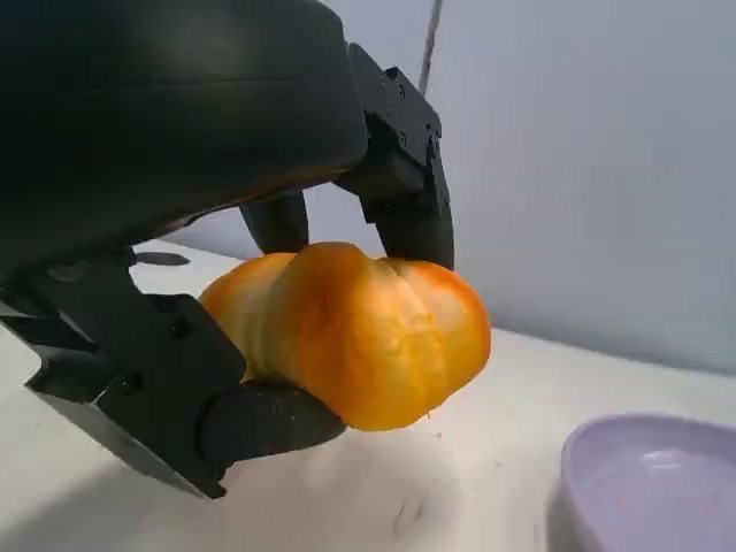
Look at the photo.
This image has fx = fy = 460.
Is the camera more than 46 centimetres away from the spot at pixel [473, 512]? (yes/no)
no
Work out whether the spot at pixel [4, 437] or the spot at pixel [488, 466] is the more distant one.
the spot at pixel [488, 466]
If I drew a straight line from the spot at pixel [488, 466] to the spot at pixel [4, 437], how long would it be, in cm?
21.6 centimetres
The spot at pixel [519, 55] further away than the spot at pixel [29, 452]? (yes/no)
yes
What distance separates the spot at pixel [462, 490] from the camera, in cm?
20.6 centimetres
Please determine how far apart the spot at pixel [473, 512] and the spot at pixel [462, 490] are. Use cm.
1.4 centimetres
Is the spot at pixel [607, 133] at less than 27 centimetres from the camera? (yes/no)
no
